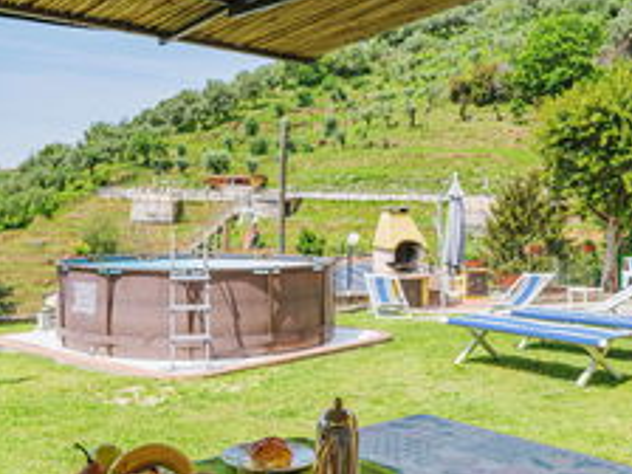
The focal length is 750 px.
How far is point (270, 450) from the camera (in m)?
1.973
